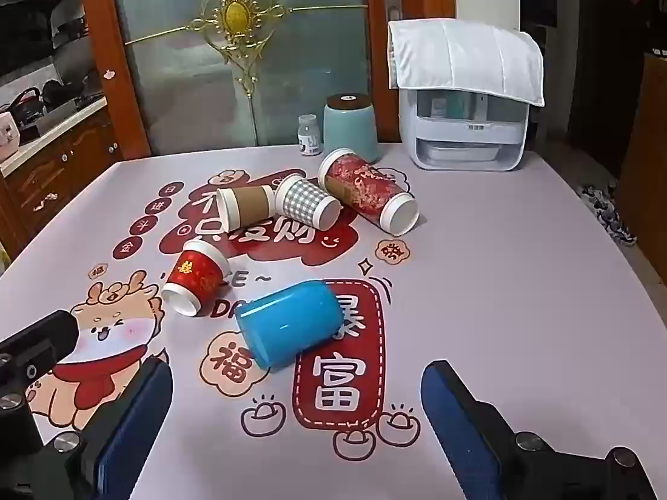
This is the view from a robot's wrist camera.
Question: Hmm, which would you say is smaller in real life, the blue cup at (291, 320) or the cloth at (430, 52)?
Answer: The blue cup.

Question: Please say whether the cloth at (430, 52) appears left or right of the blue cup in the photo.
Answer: Right.

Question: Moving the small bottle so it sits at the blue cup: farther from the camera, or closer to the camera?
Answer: Closer.

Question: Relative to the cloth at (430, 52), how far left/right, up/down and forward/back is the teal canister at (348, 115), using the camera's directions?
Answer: 5.3 inches to the left, 3.4 inches down, 4.9 inches forward.

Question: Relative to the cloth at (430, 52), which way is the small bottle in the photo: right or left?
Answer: Left.

